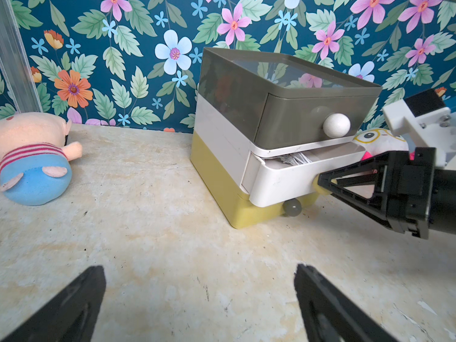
How much reach is still needed along the approach axis to get level with the drawer chest @ 237,141?
A. 17.2 inches B. 8.1 inches
Answer: B.
how far left-right is the drawer chest @ 237,141 relative to the hand
A. left by 1.9 inches B. right by 1.9 inches
Answer: B.
